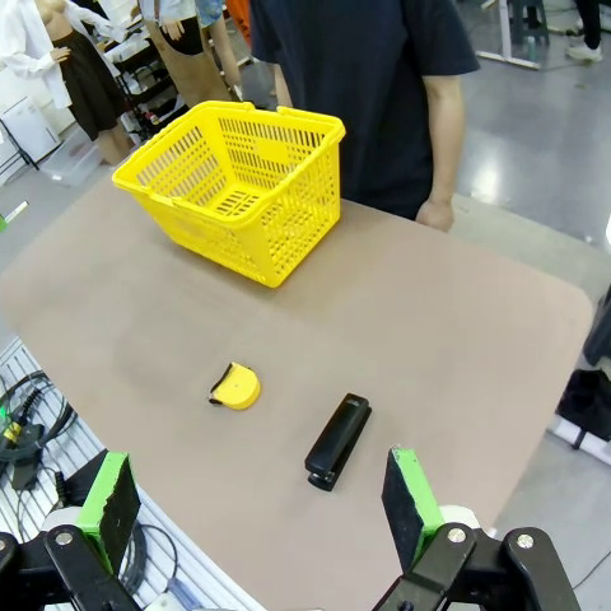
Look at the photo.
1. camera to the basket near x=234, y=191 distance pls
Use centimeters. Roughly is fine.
93 cm
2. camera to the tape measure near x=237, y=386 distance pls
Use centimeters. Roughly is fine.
62 cm
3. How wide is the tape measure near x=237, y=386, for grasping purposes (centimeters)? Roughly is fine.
6 cm
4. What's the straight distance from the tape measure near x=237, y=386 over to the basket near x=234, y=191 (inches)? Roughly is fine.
18 in
